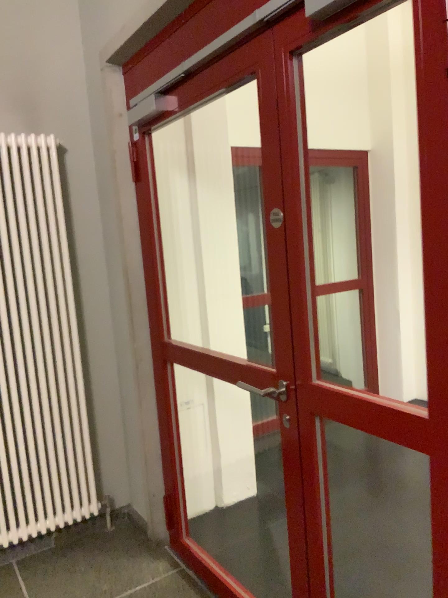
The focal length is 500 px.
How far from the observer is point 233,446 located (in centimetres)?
291

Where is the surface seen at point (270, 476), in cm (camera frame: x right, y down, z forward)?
(30, 117, 320)

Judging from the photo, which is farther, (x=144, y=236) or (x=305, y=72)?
(x=305, y=72)

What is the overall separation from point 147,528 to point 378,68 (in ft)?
12.3

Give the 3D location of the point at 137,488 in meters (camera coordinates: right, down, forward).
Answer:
(-0.47, 1.09, 2.79)

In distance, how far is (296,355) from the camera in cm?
153

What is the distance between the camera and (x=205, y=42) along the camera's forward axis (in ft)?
5.68

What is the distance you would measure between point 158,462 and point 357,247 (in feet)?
8.85

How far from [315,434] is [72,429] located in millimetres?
1531

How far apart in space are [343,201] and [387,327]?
4.26 feet

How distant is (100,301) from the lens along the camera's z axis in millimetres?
2703

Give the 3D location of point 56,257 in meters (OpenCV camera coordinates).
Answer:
(-0.83, -0.18, 2.49)

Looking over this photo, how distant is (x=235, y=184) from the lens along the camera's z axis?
334cm

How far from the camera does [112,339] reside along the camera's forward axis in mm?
2717

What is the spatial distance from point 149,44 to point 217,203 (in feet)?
3.07

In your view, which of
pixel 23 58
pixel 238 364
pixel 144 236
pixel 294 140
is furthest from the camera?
pixel 23 58

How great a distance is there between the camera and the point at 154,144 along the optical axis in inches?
102

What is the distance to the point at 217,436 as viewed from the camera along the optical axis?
2.86 meters

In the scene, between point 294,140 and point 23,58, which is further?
point 23,58

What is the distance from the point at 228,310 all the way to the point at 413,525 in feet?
4.81

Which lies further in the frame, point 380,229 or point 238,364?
point 380,229

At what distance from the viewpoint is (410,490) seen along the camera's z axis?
2.90m

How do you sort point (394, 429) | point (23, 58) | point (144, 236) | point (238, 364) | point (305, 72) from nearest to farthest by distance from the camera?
point (394, 429)
point (238, 364)
point (144, 236)
point (23, 58)
point (305, 72)
